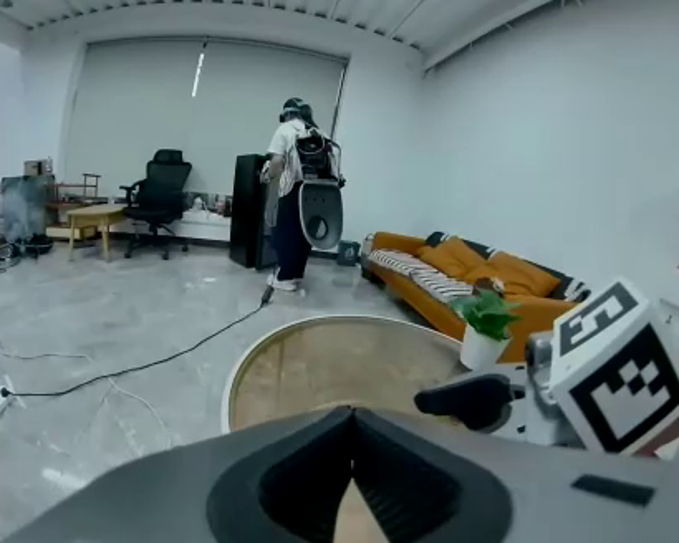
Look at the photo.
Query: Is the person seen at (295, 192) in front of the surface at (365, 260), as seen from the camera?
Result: Yes.
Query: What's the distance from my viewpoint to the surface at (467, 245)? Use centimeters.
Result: Depth: 205.3cm.
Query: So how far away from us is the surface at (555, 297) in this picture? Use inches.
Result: I'd say 47.9in.
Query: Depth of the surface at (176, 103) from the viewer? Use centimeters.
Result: Depth: 253.1cm.
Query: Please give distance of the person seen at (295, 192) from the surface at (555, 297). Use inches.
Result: Roughly 72.7in in a straight line.
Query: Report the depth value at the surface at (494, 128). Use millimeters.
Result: Approximately 1898mm.
